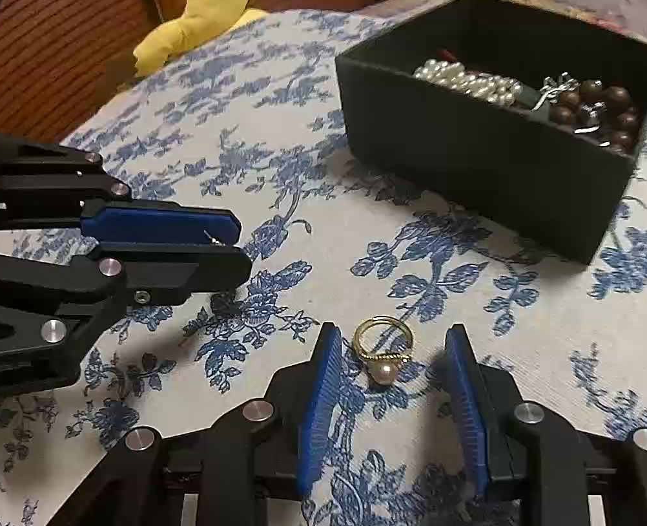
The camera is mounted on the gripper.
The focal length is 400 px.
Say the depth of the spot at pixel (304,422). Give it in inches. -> ~3.2 inches
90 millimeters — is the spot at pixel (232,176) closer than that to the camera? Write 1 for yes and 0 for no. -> 0
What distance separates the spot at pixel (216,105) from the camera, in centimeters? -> ~26.8 centimeters
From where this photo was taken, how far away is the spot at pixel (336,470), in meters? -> ~0.114 meters
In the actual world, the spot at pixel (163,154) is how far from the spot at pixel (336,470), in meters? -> ~0.216 meters
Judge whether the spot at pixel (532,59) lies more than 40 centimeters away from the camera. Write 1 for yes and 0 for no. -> 0
